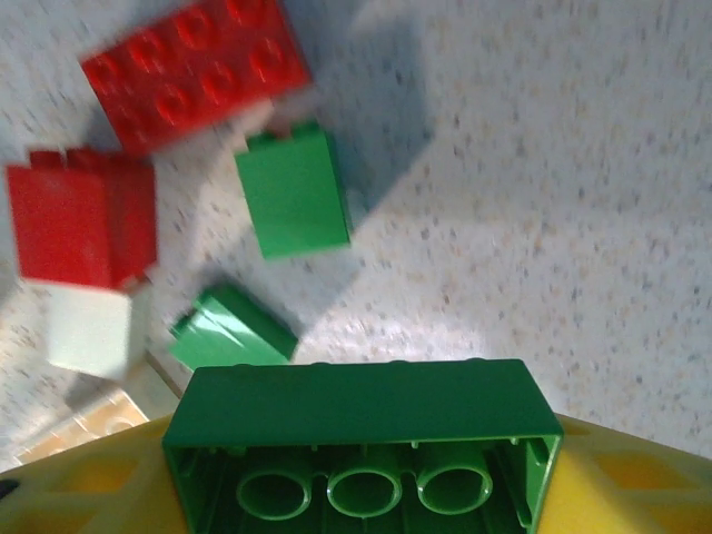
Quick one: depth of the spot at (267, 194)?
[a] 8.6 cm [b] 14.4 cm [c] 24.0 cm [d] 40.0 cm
b

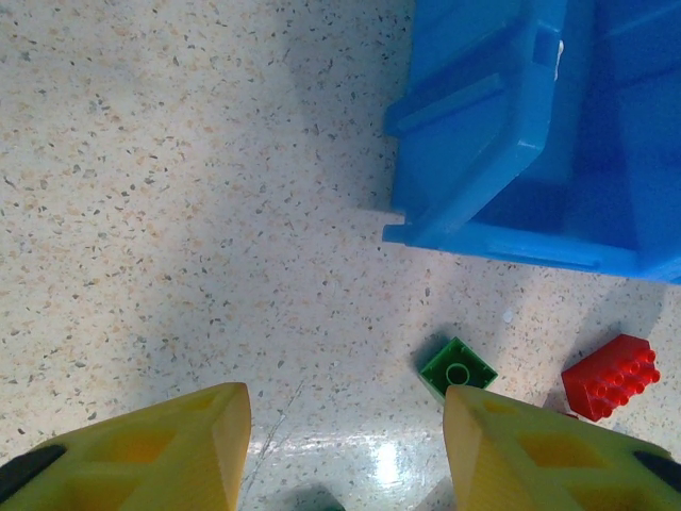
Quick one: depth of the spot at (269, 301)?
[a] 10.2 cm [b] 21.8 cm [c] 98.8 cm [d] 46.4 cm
b

